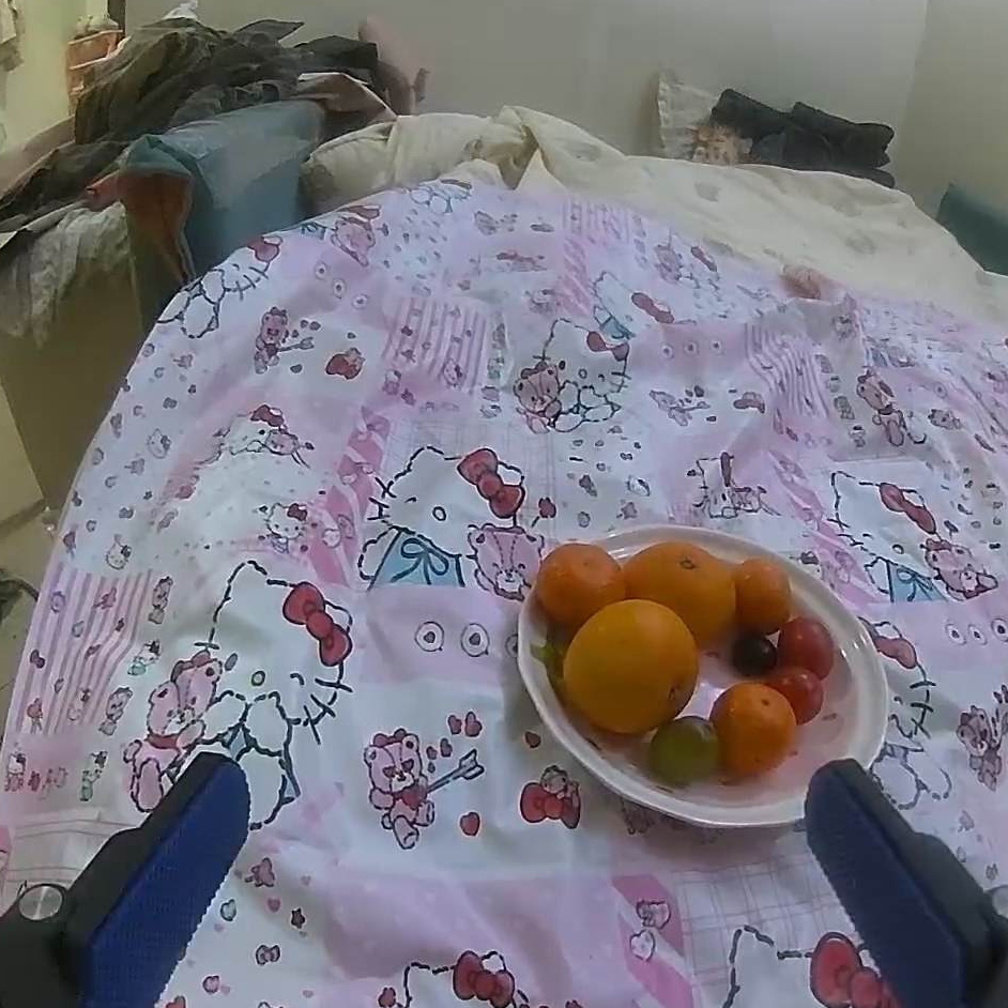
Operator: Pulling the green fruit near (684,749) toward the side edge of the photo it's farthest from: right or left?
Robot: left
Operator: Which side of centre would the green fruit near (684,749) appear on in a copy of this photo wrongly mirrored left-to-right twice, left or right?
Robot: right
